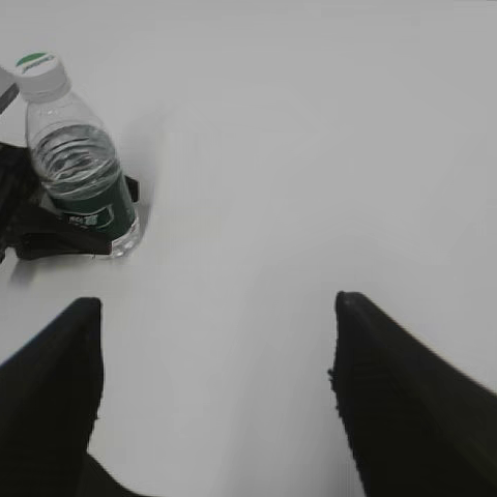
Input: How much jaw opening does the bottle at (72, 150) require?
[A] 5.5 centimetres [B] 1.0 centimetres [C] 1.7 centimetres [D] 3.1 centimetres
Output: A
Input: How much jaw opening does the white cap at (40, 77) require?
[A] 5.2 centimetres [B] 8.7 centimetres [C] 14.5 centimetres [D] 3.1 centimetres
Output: D
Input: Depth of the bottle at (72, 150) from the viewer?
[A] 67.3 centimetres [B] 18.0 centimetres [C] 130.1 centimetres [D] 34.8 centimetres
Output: D
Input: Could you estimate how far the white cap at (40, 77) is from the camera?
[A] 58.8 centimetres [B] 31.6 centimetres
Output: B
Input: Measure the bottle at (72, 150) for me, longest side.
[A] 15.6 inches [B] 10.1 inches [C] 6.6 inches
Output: C
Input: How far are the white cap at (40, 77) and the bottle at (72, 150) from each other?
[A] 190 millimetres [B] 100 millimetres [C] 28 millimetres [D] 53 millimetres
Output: D
